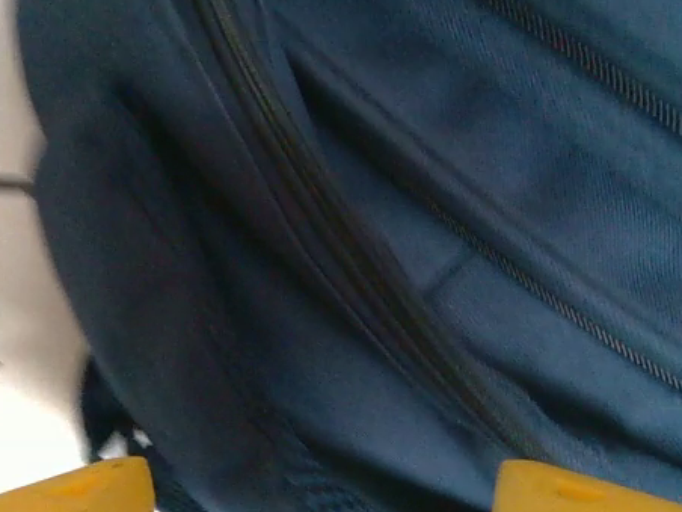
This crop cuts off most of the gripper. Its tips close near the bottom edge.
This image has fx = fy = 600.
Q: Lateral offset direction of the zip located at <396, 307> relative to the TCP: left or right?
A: right
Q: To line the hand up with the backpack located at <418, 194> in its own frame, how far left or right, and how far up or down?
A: right 0.9 inches, up 1.0 inches
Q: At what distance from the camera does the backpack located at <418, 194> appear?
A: 5.7 inches
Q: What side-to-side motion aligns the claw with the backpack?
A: right 0.9 inches
